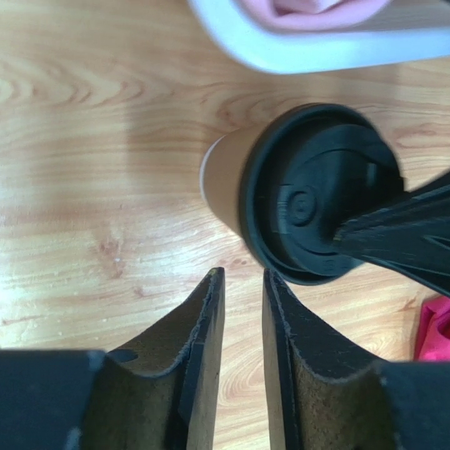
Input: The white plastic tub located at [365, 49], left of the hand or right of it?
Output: right
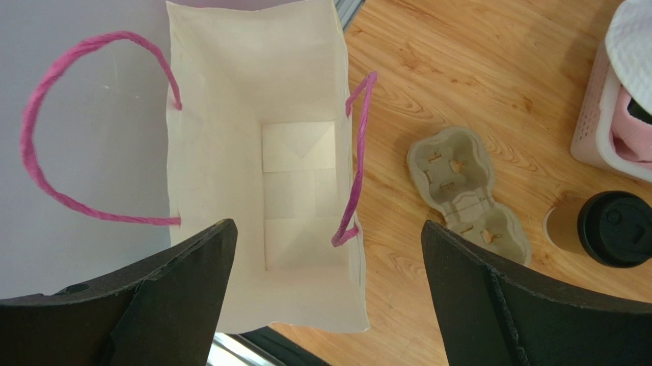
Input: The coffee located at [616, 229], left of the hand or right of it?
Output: right
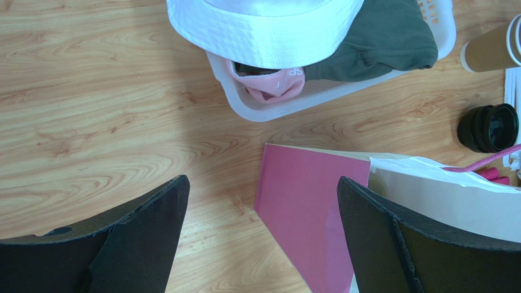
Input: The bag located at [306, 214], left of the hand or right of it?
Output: right
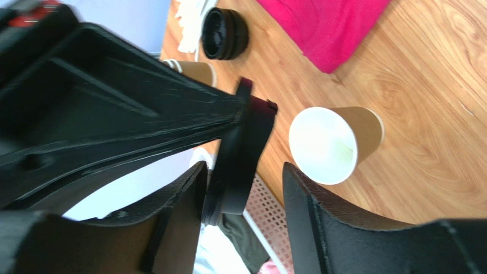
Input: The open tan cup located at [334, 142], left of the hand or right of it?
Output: right
